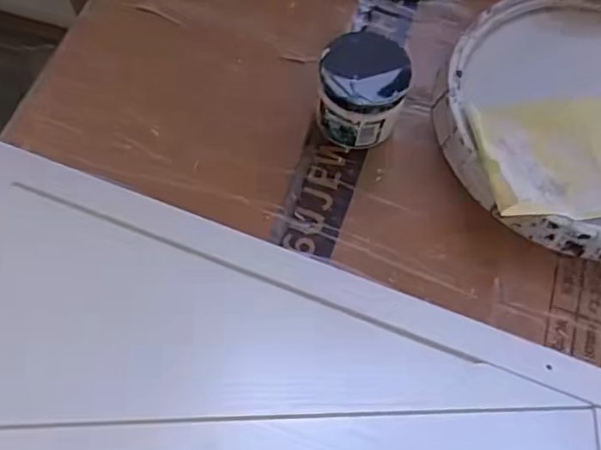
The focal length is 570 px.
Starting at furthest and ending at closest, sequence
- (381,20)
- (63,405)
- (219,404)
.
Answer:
(381,20) > (219,404) > (63,405)

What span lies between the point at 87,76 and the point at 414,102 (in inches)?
13.26

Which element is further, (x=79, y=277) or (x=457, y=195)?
(x=457, y=195)

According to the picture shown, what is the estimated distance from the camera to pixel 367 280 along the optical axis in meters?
0.512

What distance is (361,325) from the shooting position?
1.579 feet

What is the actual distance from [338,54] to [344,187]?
0.123m

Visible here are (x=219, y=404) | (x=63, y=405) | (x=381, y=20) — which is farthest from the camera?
(x=381, y=20)

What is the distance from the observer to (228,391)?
1.521 ft

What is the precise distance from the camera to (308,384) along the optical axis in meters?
0.470

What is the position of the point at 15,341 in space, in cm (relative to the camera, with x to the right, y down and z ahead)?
(-20.4, 8.3, 40.8)

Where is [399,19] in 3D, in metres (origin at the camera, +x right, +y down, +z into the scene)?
(0.111, -0.230, 0.641)

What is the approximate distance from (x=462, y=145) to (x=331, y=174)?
0.420 ft

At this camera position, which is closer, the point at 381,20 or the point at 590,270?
the point at 590,270

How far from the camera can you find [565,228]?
52.1 cm

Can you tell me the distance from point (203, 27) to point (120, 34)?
8.7 centimetres

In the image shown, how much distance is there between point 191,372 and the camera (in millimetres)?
461

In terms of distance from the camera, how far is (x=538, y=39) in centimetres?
64.7

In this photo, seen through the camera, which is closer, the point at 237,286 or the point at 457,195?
the point at 237,286

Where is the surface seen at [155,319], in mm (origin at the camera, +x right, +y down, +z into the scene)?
(-116, 76, 461)

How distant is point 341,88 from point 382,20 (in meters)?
0.180

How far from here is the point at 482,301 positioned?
0.516 m

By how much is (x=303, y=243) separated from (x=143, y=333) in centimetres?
16.1

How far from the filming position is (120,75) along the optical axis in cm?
58.4
